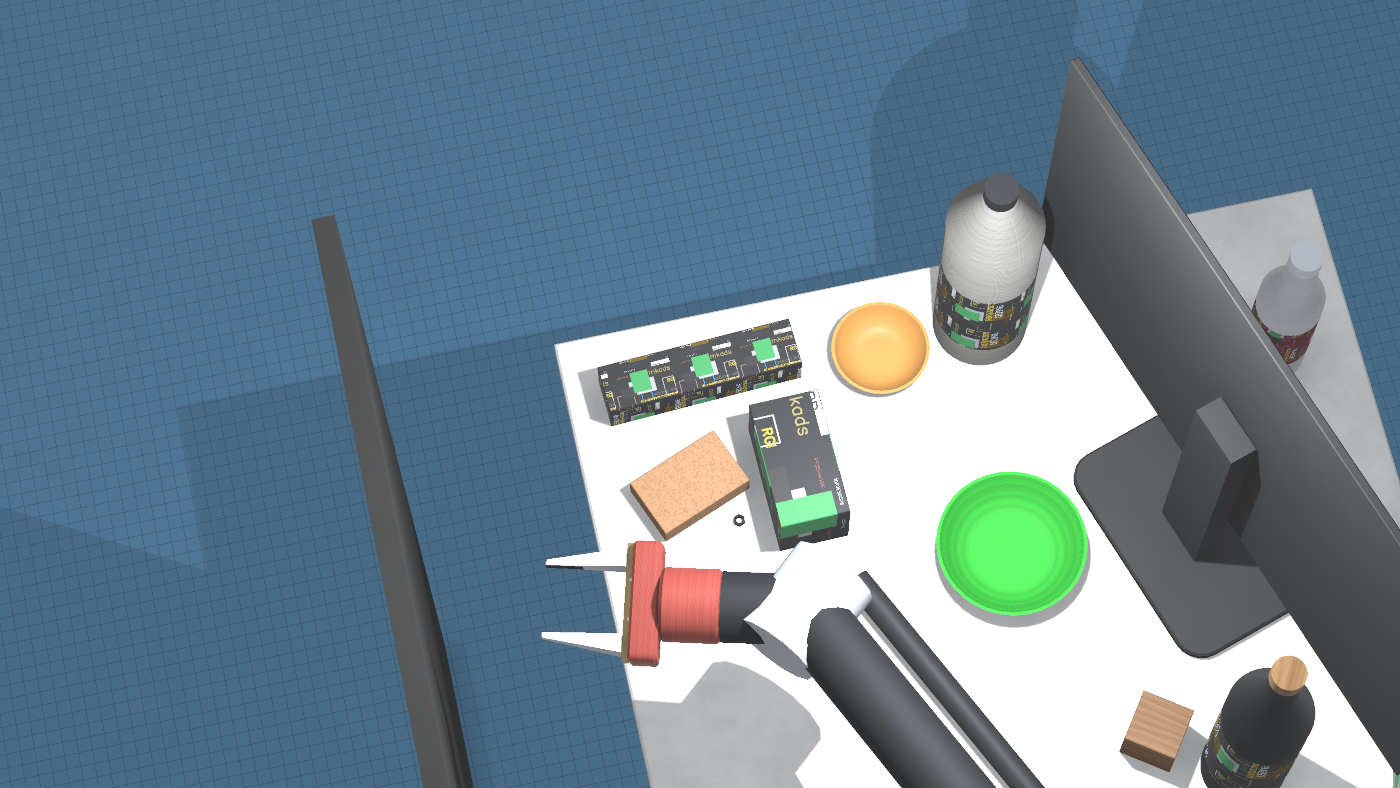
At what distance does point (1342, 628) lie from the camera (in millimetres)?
3178

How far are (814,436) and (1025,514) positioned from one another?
0.695 feet

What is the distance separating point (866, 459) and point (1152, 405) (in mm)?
271

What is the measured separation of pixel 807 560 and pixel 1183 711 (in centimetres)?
40.4

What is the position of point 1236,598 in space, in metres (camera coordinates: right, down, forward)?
(0.487, 0.186, 3.380)

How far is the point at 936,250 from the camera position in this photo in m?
4.485

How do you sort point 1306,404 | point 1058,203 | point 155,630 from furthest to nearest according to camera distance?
point 155,630, point 1058,203, point 1306,404

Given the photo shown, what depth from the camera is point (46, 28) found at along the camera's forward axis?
181.05 inches

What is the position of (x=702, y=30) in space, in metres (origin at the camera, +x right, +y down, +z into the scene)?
(0.003, -0.448, 4.590)

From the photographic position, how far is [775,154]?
4.531 m

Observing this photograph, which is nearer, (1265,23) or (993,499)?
(993,499)

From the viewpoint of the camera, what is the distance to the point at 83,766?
427.1 cm

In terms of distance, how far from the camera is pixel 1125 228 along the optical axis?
10.419 feet

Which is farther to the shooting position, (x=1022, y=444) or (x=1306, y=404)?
(x=1022, y=444)

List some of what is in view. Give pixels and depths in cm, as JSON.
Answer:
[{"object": "block", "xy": [1156, 731], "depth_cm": 329.8}, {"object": "bowl", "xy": [880, 347], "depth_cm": 347.5}]

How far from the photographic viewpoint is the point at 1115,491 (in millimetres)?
3417

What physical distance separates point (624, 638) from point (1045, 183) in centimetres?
151.4

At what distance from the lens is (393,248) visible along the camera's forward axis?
176.85 inches
